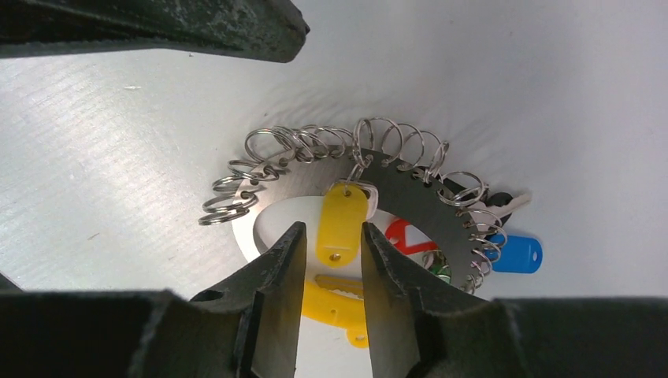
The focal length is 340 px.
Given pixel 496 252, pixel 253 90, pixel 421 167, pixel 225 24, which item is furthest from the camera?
pixel 496 252

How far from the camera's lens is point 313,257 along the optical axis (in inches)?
7.01

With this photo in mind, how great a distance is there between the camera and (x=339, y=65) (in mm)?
150

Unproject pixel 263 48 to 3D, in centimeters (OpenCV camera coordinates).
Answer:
(-1.6, -3.1, 7.4)

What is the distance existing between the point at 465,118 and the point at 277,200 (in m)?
0.104

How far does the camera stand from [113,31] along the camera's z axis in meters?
0.065

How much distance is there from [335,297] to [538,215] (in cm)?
13.5

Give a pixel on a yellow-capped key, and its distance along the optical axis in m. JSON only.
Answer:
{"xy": [340, 220], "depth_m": 0.164}

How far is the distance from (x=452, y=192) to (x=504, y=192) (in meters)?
0.042

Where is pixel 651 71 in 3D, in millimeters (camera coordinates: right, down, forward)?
(179, -67, 191)

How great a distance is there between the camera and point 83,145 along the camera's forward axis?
0.137 m

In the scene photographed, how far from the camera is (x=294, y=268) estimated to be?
0.099 meters

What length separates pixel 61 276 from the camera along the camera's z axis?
0.501ft

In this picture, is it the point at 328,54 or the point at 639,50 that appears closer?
the point at 328,54

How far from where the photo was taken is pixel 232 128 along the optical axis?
0.488ft

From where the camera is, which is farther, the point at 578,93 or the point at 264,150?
the point at 578,93

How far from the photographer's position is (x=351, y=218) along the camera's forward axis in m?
0.164

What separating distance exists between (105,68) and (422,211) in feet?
0.494

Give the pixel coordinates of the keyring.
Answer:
[410,189]
